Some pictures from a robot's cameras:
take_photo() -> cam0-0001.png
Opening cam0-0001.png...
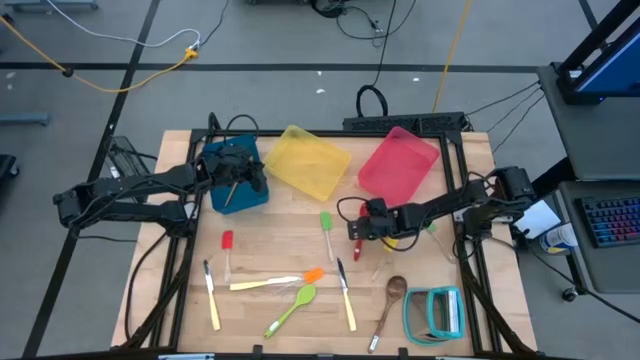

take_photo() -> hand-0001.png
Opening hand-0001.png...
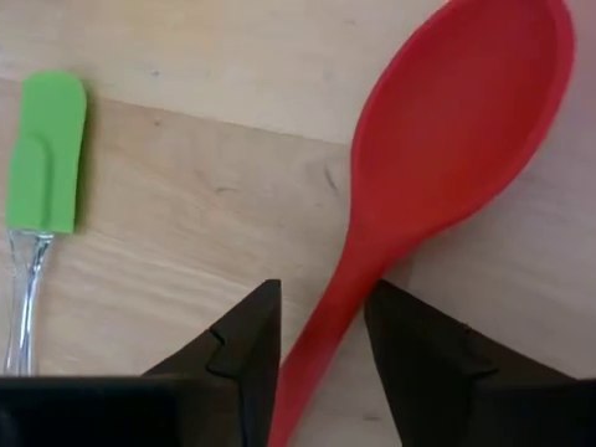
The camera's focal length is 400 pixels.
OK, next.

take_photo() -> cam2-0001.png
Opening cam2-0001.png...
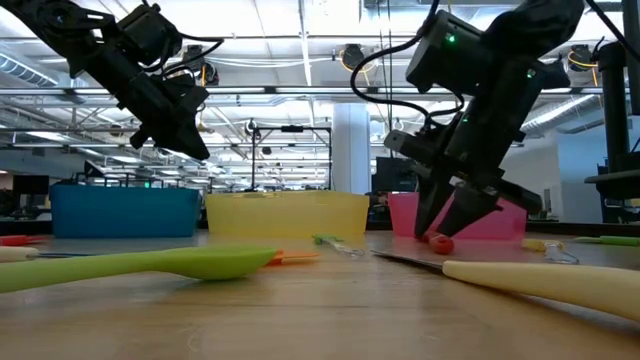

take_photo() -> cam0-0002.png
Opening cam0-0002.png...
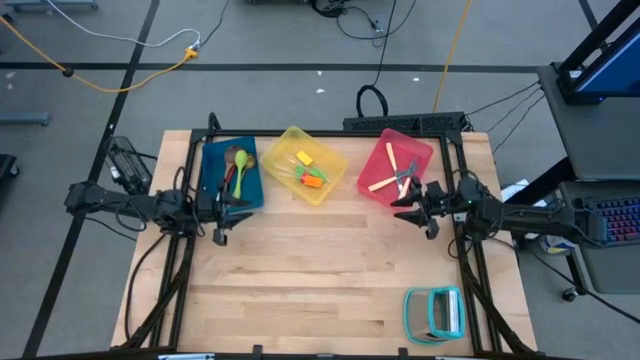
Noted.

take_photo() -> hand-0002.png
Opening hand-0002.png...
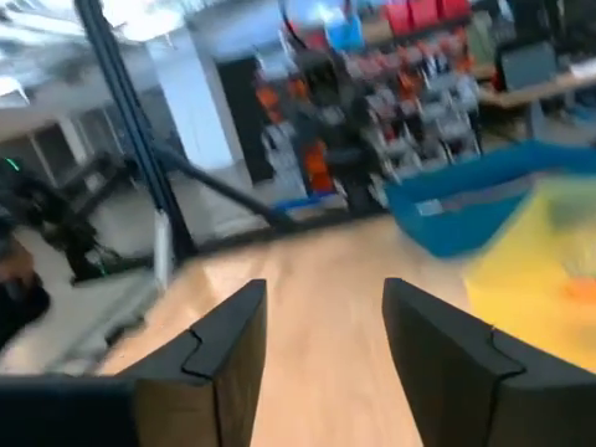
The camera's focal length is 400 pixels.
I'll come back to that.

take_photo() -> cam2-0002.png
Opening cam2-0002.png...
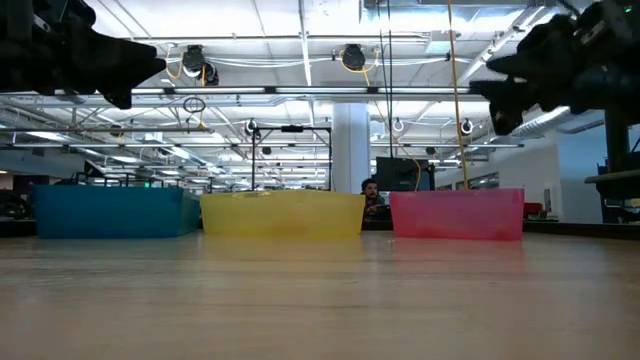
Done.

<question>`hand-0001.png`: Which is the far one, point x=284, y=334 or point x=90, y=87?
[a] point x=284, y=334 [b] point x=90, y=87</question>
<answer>b</answer>
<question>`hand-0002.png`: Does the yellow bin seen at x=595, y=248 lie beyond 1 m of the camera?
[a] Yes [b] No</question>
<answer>b</answer>
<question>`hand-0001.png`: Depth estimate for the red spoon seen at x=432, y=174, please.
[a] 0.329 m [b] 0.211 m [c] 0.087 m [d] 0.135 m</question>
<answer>c</answer>
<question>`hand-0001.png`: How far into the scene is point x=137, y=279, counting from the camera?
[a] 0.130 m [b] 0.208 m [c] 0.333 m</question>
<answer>a</answer>
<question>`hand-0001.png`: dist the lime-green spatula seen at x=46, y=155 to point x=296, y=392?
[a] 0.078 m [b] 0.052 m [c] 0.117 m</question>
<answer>c</answer>
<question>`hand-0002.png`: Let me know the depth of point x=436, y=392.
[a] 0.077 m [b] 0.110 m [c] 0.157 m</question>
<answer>a</answer>
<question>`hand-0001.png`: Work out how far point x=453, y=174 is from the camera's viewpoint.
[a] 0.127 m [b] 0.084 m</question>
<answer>b</answer>
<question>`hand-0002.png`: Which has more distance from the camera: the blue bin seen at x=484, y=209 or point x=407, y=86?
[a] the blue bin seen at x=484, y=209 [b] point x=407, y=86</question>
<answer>b</answer>
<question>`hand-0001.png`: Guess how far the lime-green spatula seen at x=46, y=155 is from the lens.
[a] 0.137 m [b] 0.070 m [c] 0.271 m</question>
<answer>a</answer>
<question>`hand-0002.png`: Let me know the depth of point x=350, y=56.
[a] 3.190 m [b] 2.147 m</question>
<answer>b</answer>
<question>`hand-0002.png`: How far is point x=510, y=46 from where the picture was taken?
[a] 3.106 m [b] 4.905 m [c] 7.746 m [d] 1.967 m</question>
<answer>d</answer>
